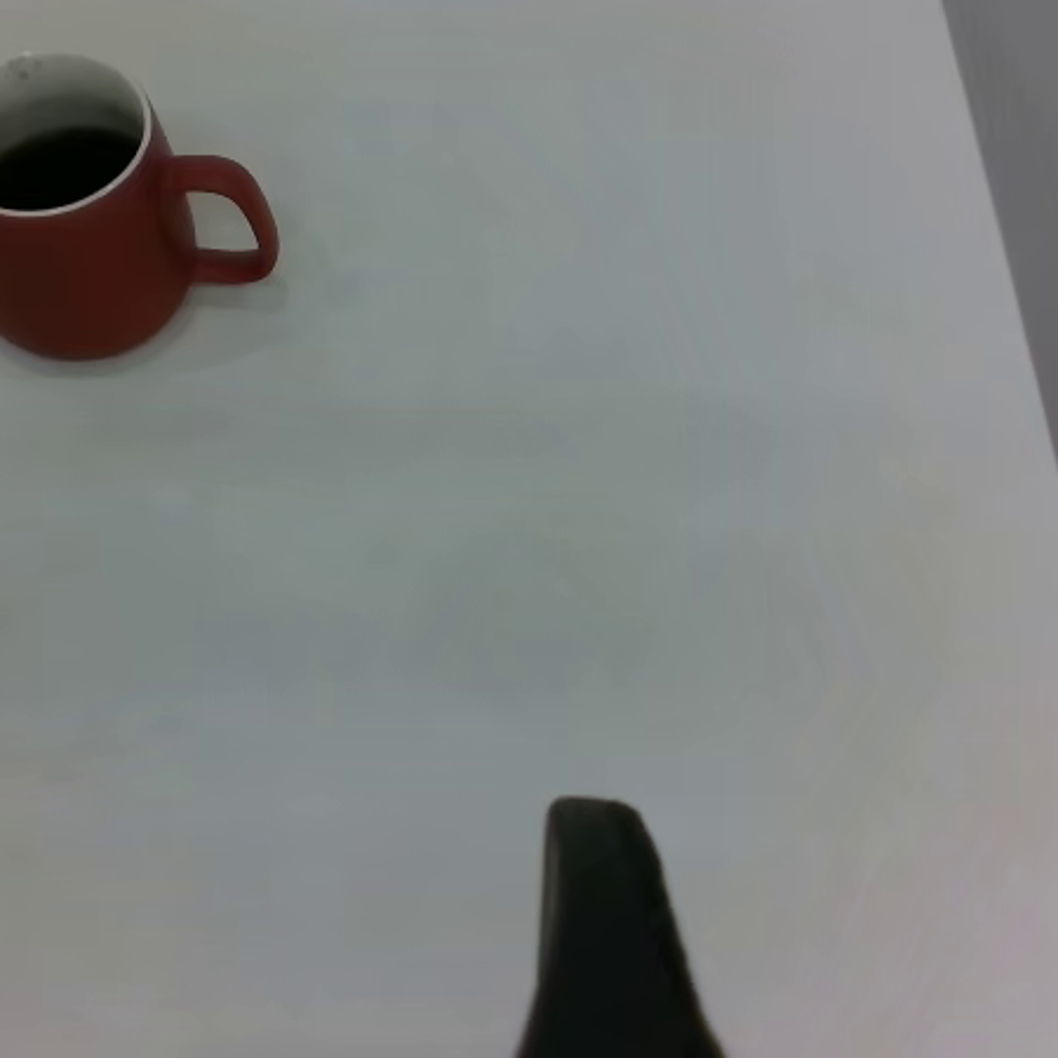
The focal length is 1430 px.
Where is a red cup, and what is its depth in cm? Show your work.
Pixel: (74, 259)
Opposite edges: (12, 60), (162, 329)
Apparent span = √((162 - 12)² + (329 - 60)²) = 308 px
Physical span ≈ 11.5 cm
Distance = focal length · physical span / apparent span = 1430 · 11.5 / 308 = 53.4 cm
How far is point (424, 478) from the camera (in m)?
0.551
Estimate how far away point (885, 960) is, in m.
0.467
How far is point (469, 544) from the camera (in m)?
0.537
